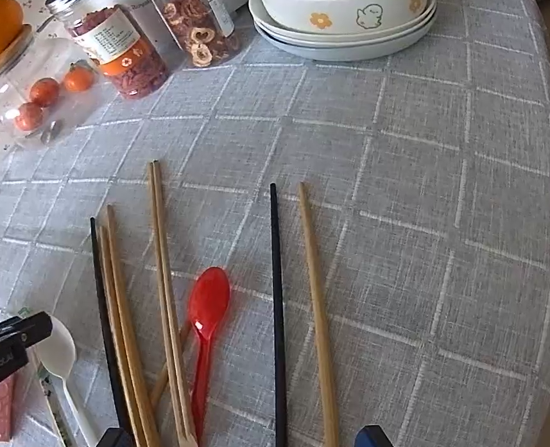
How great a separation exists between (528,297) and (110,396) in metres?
0.284

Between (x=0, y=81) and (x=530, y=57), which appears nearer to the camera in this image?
(x=530, y=57)

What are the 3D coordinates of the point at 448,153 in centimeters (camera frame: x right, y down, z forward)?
(12.3, -5.6, 26.4)

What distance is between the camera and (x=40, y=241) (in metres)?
0.332

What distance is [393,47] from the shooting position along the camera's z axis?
1.008 feet

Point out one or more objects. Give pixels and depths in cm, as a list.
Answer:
- wooden chopstick (321,355): 21.2 cm
- black chopstick (279,368): 21.5 cm
- white spoon (61,352): 25.7 cm
- red spoon (205,355): 23.2 cm

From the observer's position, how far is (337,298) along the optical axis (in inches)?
9.19

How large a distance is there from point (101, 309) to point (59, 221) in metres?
0.123

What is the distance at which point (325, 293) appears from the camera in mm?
237

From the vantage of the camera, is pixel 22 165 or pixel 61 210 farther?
pixel 22 165

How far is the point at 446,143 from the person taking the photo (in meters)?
0.268

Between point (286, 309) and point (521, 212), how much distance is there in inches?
6.74

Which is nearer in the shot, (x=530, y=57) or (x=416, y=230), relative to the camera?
(x=416, y=230)

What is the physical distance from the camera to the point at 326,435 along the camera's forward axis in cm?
19.0

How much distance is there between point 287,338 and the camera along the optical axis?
22.8cm

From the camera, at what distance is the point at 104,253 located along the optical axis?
295mm

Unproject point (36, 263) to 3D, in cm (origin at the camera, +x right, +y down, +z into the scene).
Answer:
(-22.0, 2.6, 31.9)

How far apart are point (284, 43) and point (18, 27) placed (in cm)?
27.5
